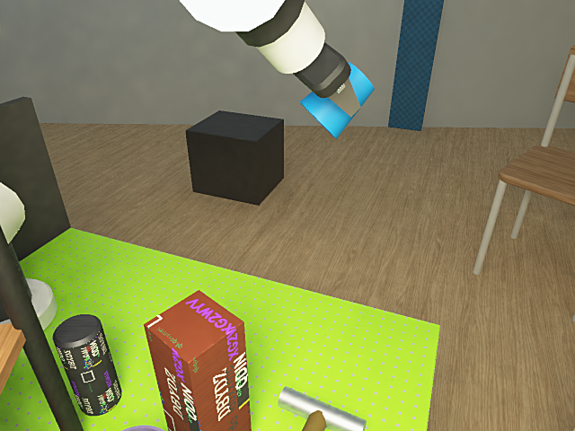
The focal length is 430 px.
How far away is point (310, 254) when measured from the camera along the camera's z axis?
191.5 centimetres

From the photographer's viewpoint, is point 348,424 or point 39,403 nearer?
point 348,424

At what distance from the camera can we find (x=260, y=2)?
1.212 feet

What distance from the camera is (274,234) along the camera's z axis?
6.715 feet

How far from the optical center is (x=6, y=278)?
15.05 inches

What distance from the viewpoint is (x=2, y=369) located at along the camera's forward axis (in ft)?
1.225

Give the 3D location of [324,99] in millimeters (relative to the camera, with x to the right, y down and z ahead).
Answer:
(48, -150, 559)

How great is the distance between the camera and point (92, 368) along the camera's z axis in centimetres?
51.3

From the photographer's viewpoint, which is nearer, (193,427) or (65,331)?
(193,427)

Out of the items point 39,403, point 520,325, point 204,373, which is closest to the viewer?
point 204,373

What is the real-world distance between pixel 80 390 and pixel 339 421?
0.317 m

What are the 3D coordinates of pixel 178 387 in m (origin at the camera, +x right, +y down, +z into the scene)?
(-0.108, 0.171, 0.430)

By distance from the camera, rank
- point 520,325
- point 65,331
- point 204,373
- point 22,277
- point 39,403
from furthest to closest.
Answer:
1. point 520,325
2. point 22,277
3. point 39,403
4. point 65,331
5. point 204,373

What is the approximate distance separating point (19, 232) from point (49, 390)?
486 millimetres

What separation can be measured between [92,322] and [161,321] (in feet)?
0.457

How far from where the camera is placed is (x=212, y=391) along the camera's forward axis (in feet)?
1.411

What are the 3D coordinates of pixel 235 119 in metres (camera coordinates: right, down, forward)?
(-0.280, -0.518, 2.348)

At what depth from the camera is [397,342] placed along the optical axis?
665 millimetres

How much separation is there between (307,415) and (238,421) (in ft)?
0.315

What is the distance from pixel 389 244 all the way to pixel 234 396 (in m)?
1.606

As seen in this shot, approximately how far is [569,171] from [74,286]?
165.1 cm

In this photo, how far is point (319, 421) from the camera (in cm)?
52.6

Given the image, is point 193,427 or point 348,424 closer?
point 193,427
